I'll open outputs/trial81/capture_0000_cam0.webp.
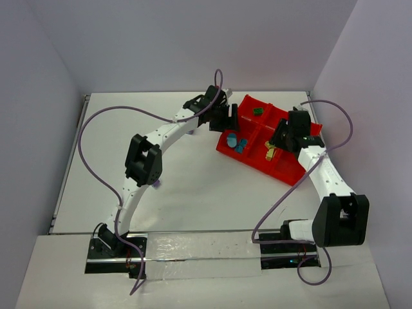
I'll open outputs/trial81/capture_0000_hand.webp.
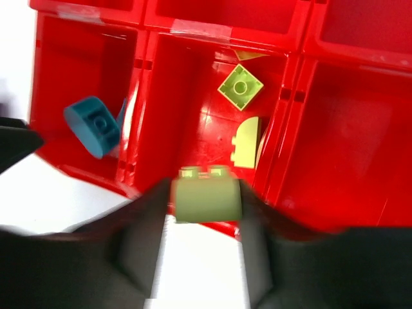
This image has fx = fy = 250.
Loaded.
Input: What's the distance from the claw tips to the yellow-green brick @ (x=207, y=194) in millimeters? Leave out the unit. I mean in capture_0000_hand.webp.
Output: 20
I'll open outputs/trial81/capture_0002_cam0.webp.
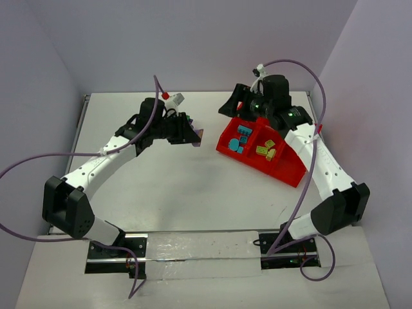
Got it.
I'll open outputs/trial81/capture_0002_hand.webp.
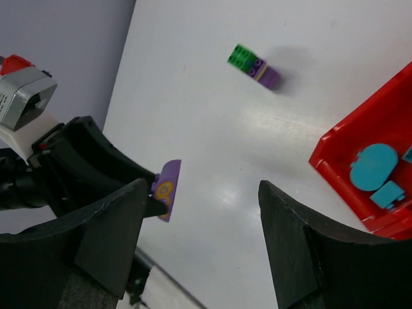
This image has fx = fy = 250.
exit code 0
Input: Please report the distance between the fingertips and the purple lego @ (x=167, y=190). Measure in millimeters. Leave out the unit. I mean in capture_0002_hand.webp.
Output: 108
